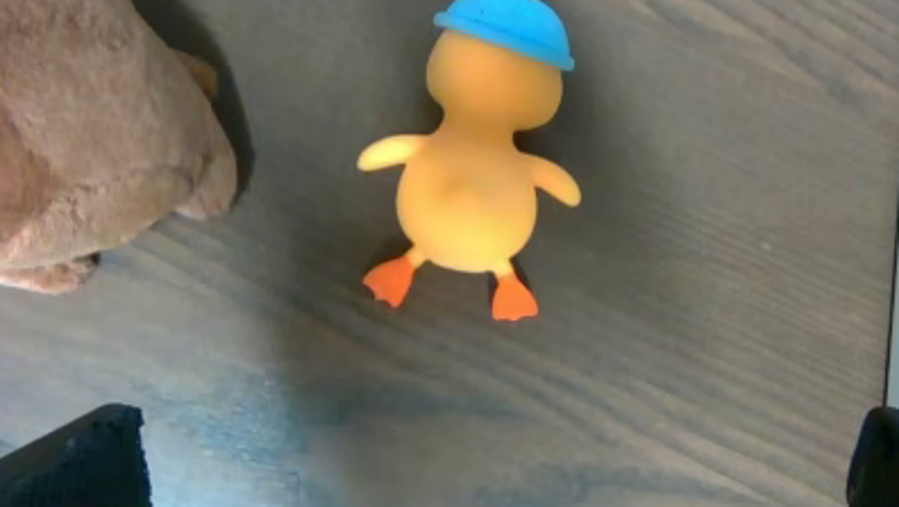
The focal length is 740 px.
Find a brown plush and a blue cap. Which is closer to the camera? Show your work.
Brown plush: at (57, 139), depth ≈ 19.0 cm
Blue cap: at (496, 14), depth ≈ 25.8 cm
Comparison: 19.0 < 25.8
Answer: brown plush
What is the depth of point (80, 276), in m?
0.246
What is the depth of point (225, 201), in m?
0.264
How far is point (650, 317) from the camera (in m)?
0.292
